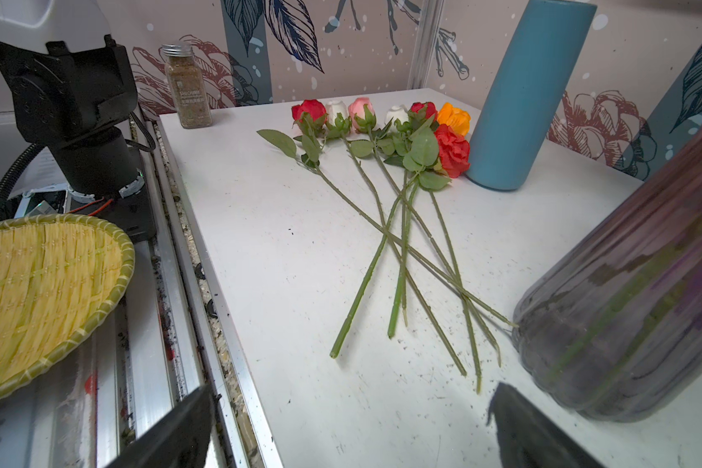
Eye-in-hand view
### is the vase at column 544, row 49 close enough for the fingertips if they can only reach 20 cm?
No

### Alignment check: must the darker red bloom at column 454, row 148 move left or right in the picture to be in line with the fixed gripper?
left

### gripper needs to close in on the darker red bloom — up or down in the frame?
up

